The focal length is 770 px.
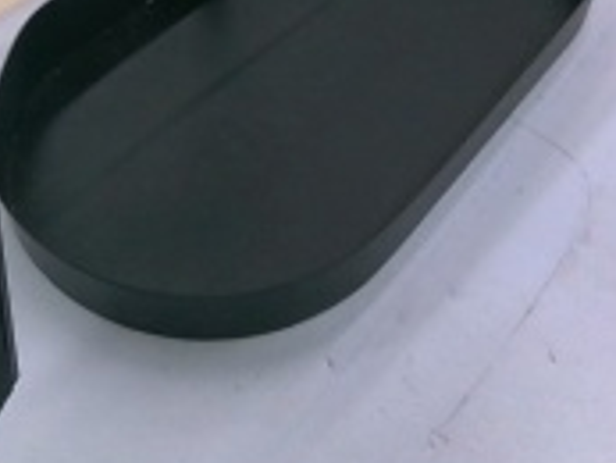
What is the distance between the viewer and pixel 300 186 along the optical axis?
278 mm

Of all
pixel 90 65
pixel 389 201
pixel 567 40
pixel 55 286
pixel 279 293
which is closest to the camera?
pixel 279 293

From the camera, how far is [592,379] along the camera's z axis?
9.68 inches

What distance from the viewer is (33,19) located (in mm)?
276

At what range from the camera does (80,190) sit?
269 mm

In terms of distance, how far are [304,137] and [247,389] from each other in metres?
0.102

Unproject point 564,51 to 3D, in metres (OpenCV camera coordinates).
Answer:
(0.113, -0.079, 0.336)

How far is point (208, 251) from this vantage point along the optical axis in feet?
0.848

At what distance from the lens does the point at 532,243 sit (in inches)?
10.80

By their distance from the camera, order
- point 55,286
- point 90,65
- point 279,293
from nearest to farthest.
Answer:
point 279,293
point 55,286
point 90,65

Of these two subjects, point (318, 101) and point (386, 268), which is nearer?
point (386, 268)

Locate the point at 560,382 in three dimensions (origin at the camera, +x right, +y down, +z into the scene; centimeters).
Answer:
(7.9, 4.7, 24.4)

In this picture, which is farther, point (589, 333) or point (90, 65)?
point (90, 65)

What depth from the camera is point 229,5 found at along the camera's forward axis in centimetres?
33.1

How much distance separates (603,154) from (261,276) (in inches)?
5.77

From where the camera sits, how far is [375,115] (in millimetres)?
300

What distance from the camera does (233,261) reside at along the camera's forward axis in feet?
0.844

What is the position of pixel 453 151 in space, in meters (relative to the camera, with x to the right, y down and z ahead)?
(0.049, -0.027, 0.260)

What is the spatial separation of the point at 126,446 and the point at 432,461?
0.289ft

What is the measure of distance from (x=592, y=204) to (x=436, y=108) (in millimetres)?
70

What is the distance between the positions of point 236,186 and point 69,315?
0.072m

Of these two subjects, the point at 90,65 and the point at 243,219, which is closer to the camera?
the point at 243,219

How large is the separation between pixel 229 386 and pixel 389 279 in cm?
6.5
